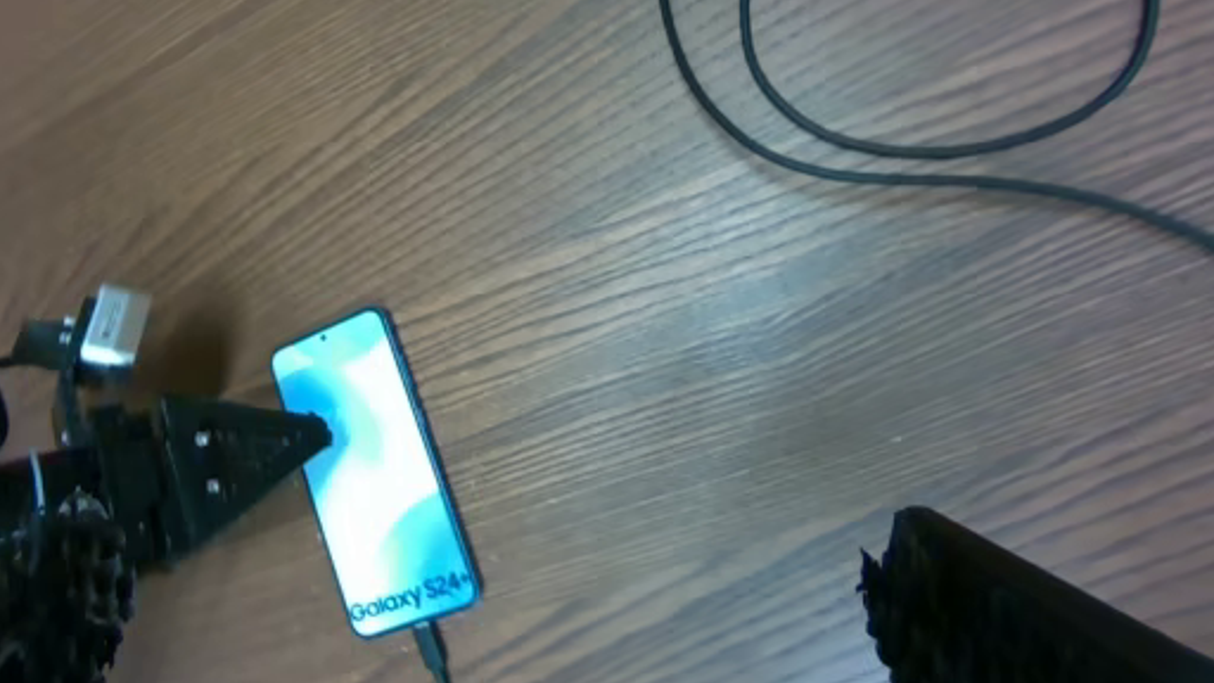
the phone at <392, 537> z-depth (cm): 39.5
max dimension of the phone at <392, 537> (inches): 6.2
